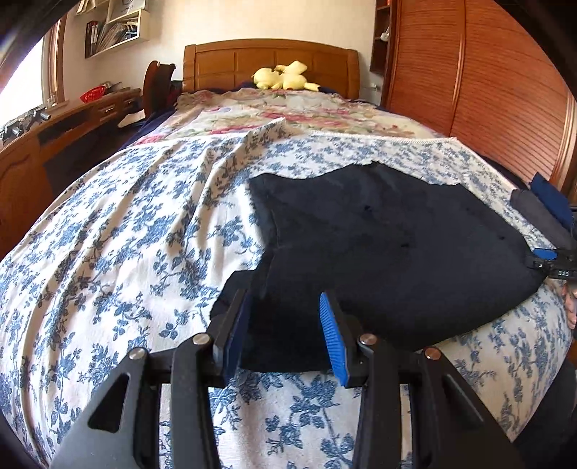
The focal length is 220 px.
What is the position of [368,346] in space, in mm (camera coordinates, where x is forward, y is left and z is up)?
(69, -29, -38)

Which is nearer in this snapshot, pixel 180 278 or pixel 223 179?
pixel 180 278

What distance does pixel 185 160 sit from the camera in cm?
42.8

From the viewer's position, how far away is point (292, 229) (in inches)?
9.08

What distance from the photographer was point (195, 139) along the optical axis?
56.0cm

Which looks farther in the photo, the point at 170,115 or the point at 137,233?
the point at 170,115

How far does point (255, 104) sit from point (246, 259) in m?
1.24

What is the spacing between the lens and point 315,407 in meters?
0.11

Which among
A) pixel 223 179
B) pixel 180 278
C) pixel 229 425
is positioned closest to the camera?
pixel 229 425

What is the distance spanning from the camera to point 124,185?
0.35m

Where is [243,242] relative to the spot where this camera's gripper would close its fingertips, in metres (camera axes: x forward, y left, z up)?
(0.119, 0.049, 0.032)

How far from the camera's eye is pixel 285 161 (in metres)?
0.45

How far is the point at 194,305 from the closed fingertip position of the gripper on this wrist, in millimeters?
102

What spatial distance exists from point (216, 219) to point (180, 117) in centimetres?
87.4

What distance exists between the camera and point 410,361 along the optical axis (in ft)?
0.21

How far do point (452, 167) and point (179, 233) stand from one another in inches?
29.38

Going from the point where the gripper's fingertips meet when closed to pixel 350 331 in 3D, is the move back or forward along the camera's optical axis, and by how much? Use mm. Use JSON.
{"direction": "back", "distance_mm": 50}

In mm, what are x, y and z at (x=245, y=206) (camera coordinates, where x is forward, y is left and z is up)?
(296, 57, 45)

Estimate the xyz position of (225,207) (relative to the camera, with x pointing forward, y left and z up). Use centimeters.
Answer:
(29.8, 8.5, 4.4)

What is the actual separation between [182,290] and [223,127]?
0.66m

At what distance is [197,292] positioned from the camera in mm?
202

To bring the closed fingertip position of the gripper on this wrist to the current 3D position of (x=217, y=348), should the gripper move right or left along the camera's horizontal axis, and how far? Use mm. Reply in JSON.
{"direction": "left", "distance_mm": 24}

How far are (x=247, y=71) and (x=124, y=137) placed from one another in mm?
1033

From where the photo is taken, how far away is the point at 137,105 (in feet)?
3.79

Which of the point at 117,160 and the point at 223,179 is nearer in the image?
the point at 223,179

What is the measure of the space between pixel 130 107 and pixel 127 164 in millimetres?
1322

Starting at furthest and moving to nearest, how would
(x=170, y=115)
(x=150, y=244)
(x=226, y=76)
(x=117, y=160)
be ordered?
1. (x=226, y=76)
2. (x=170, y=115)
3. (x=117, y=160)
4. (x=150, y=244)
